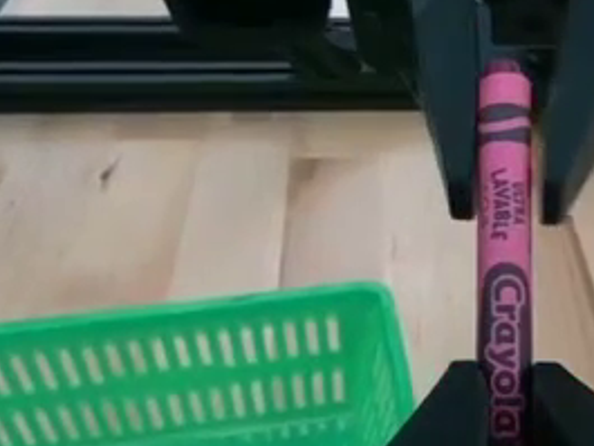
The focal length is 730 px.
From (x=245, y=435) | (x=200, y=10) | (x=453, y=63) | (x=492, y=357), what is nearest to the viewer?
(x=492, y=357)

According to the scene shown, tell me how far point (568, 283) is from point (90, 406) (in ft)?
0.642

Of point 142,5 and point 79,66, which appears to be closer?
point 79,66

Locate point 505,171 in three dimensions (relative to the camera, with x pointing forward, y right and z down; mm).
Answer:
(106, 31, -8)

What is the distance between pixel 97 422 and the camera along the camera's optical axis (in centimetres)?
25.9

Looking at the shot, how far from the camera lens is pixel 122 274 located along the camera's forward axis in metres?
0.335

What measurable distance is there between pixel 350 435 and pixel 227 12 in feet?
0.480

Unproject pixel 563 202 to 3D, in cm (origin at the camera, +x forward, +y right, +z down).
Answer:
(11.4, 4.4, -0.3)

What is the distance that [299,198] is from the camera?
366mm

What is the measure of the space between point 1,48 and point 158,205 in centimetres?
15.9

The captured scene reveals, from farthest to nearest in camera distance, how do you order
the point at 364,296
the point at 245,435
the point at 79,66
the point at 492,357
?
1. the point at 79,66
2. the point at 245,435
3. the point at 364,296
4. the point at 492,357

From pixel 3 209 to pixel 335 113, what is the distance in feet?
0.567

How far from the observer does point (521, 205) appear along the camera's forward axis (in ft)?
0.341

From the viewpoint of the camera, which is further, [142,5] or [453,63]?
[142,5]

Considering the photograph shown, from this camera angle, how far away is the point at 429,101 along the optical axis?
12.2 cm

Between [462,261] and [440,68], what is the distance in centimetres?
21.2

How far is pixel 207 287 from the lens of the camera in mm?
323

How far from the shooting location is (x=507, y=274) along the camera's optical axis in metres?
0.101

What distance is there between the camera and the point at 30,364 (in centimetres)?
24.5

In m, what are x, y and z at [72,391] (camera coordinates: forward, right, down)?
(0.252, -0.071, 0.055)

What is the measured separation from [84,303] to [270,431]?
0.347ft

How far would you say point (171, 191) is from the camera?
1.236 ft

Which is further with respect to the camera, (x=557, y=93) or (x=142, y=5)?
(x=142, y=5)
